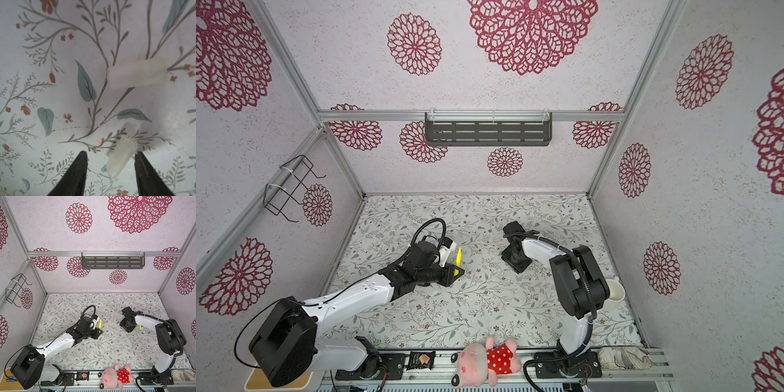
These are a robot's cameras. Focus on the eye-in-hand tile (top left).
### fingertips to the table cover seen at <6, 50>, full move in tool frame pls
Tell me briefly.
Travel 9.5 centimeters left, 7.8 centimeters up and 4.2 centimeters forward.

